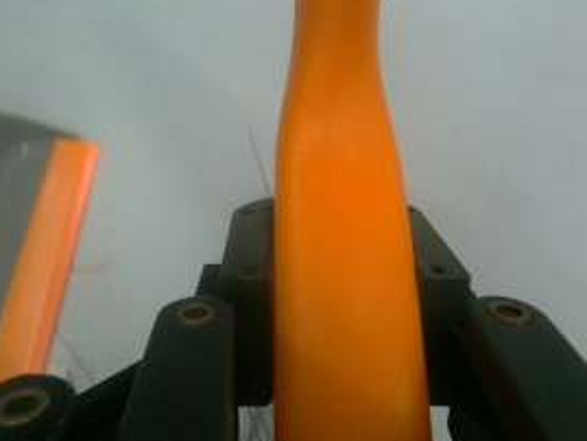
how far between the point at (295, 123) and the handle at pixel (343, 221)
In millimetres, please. About 23 mm.
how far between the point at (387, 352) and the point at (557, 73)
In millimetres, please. About 163 mm.
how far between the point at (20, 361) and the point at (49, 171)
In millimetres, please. About 74 mm.
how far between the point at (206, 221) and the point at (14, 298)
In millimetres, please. About 74 mm.
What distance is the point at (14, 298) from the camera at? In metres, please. About 0.167 m.
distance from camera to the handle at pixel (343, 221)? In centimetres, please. About 8.0 cm.
